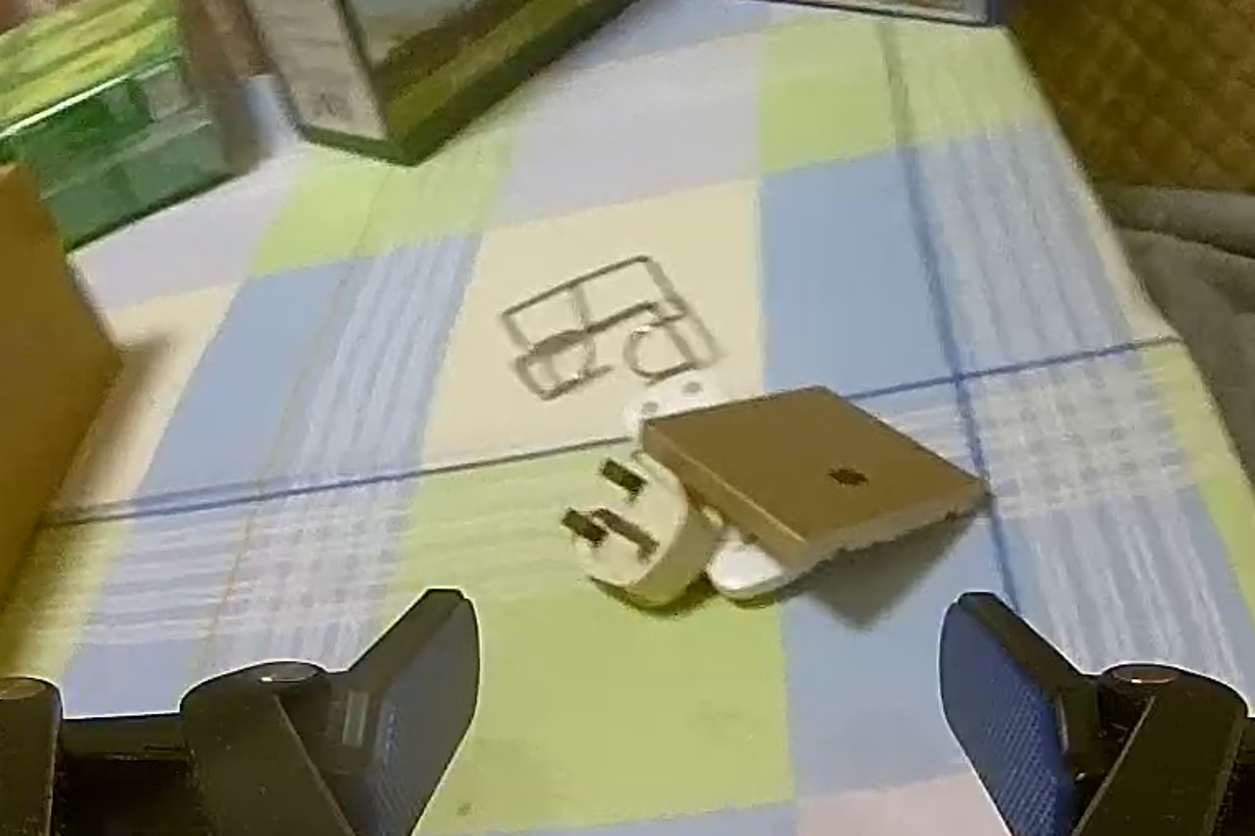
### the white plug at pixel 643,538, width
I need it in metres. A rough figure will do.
My estimate is 0.05 m.

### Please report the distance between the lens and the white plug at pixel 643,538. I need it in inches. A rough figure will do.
Estimated at 16 in.

